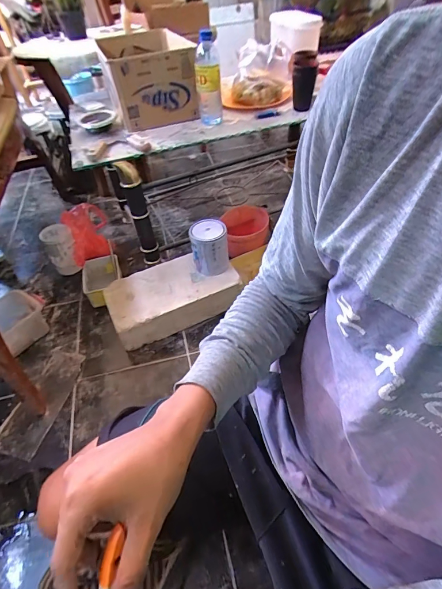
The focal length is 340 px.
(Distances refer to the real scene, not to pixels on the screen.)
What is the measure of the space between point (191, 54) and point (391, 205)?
33.51 inches

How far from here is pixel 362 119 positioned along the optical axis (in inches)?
8.33

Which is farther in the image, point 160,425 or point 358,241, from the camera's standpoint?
point 160,425

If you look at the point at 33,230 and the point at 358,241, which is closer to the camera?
the point at 358,241

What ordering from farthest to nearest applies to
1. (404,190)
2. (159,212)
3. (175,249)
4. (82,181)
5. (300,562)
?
(82,181), (159,212), (175,249), (300,562), (404,190)

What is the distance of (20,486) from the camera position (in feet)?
2.450

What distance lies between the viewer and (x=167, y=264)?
3.416ft

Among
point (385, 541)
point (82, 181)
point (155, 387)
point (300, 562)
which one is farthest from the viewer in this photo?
point (82, 181)

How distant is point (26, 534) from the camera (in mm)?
681

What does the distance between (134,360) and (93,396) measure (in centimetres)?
13.5

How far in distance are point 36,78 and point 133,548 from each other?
2.532 metres

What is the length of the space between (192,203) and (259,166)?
341mm

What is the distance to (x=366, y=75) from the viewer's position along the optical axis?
0.202 meters

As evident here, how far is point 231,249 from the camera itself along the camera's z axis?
1.098 meters

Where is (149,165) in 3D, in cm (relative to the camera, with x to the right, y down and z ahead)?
(-34.4, -62.0, 164.8)

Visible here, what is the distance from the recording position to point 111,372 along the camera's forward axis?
917 millimetres

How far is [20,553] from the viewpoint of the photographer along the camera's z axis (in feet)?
2.161

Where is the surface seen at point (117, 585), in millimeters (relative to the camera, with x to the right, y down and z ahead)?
(-73, 204, 241)

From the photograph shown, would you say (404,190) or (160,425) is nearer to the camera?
(404,190)

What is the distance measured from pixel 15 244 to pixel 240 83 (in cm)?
102.9

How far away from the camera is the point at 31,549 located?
26.05 inches

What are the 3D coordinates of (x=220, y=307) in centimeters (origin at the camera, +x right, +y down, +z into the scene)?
(-0.1, 3.8, 99.5)

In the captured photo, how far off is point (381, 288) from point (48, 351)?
0.988 m
